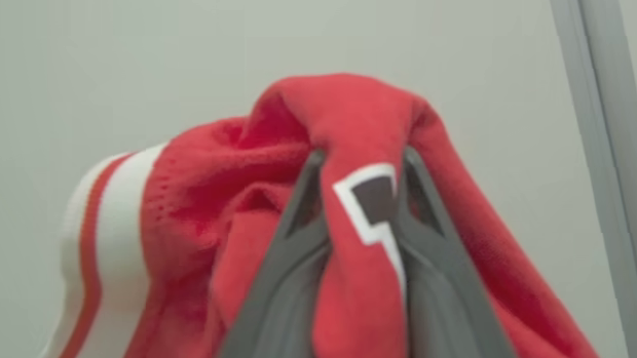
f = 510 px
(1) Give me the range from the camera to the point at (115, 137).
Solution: Close to 21.3 inches.
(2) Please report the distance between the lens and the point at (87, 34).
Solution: I'd say 21.1 inches.
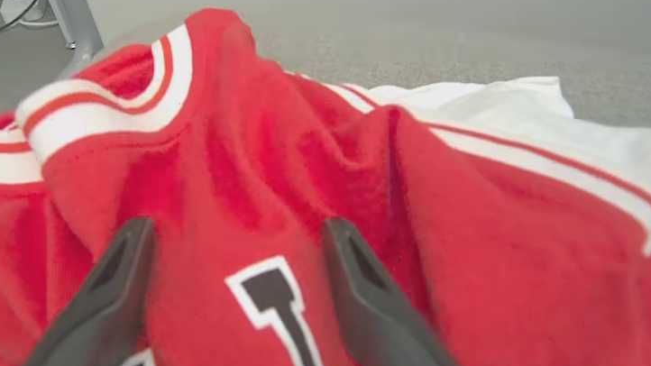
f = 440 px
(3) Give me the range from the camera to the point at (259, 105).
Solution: Close to 4.8 inches.
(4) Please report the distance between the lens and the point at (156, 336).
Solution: I'd say 3.1 inches.
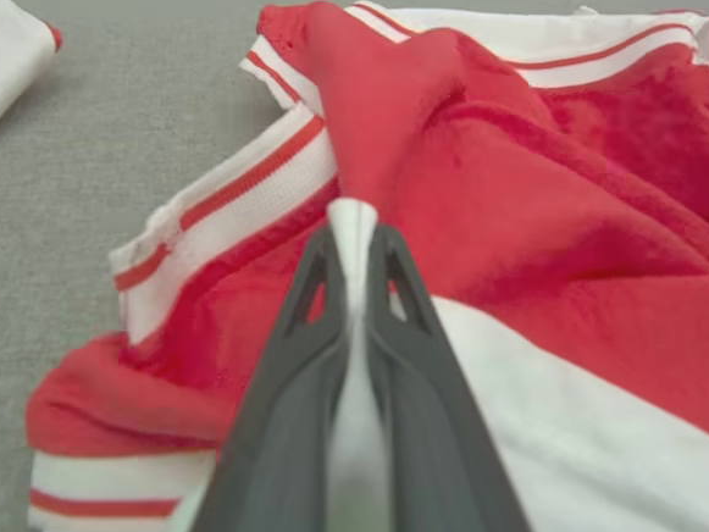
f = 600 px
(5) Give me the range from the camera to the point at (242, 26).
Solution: Close to 11.7 inches.
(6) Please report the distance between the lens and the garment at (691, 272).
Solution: I'd say 5.7 inches.
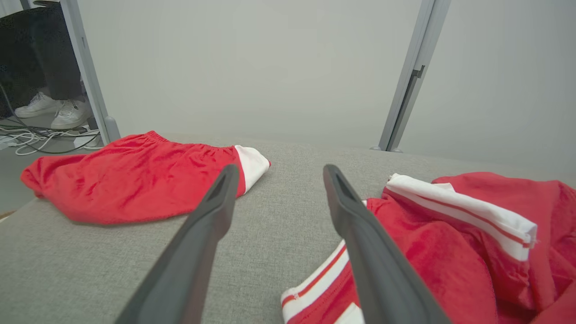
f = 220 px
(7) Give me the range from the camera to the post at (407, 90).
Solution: Close to 25.6 inches.
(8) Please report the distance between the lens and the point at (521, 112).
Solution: I'd say 24.5 inches.
